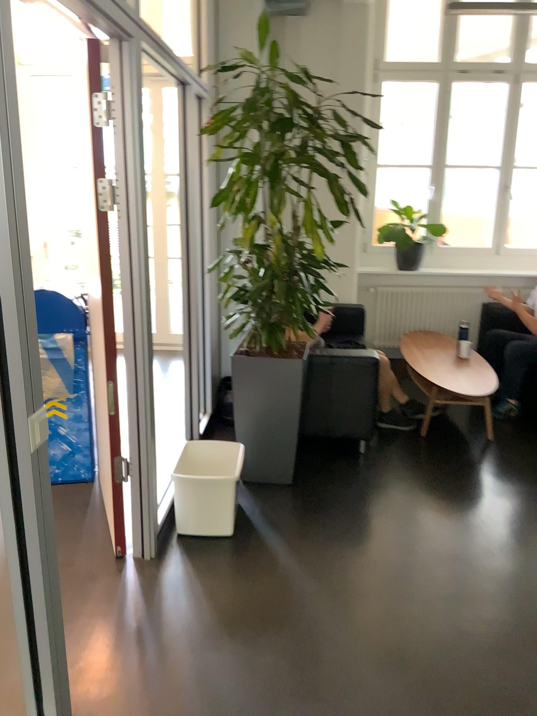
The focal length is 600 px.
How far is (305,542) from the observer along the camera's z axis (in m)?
2.78

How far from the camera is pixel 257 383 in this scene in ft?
10.3

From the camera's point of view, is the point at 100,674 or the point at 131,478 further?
the point at 131,478

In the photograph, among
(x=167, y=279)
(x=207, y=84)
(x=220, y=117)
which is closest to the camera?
(x=220, y=117)

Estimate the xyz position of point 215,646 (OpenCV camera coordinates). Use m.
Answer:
(-0.19, 1.06, 2.13)

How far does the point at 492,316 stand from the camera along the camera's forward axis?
4805mm

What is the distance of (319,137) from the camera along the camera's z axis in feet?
9.61

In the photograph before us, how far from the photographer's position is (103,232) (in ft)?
7.52

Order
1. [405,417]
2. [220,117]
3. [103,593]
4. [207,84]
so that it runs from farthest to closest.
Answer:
[405,417] → [207,84] → [220,117] → [103,593]

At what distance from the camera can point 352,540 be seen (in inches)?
111

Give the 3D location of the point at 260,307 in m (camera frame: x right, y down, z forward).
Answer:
(-0.04, -0.22, 3.08)

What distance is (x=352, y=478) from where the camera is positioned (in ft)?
11.3

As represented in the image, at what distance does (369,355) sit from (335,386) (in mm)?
274

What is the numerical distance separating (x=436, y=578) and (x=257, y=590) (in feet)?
2.51

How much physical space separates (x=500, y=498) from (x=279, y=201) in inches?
77.6

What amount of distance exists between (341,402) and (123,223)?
1846mm

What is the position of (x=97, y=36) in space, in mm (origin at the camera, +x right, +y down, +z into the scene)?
(-591, -1095, 2080)

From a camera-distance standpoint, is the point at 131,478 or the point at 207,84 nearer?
the point at 131,478

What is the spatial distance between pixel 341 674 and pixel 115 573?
3.43ft

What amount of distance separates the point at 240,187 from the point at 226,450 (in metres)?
1.30

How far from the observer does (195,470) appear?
281cm

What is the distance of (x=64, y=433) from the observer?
10.6 feet

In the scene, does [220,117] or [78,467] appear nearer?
[220,117]
